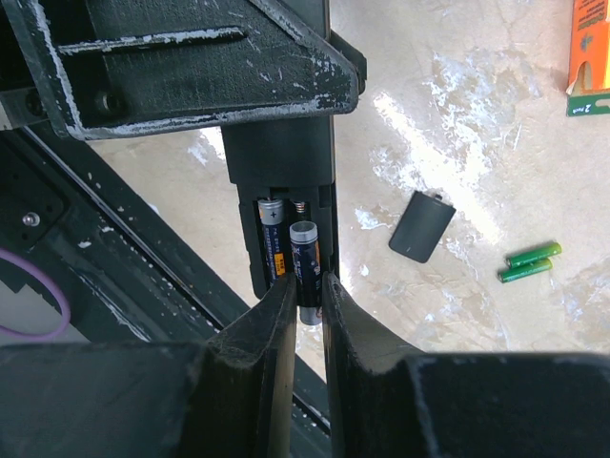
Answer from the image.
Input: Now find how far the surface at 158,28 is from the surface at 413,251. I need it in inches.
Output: approximately 10.7 inches
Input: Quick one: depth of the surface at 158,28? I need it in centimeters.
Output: approximately 10.2 centimeters
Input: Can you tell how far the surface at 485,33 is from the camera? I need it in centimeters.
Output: approximately 28.7 centimeters
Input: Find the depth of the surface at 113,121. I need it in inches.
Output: approximately 4.3 inches
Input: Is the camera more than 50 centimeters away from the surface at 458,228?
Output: no
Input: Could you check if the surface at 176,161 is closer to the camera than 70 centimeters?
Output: yes
